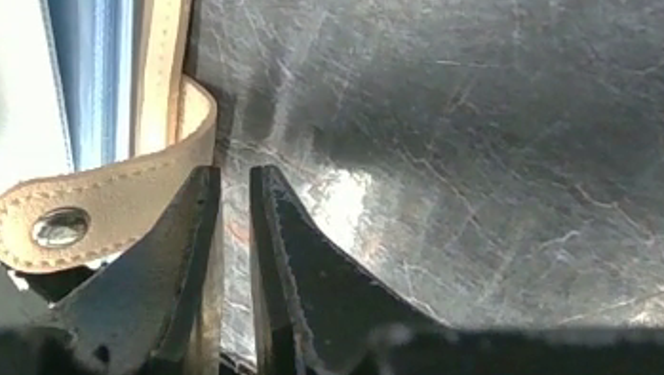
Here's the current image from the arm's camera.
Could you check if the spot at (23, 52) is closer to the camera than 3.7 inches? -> no
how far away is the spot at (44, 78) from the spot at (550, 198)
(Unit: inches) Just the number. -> 4.1
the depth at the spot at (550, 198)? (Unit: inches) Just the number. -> 5.2
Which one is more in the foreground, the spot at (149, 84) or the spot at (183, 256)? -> spot at (183, 256)
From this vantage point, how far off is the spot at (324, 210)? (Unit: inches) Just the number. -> 6.3
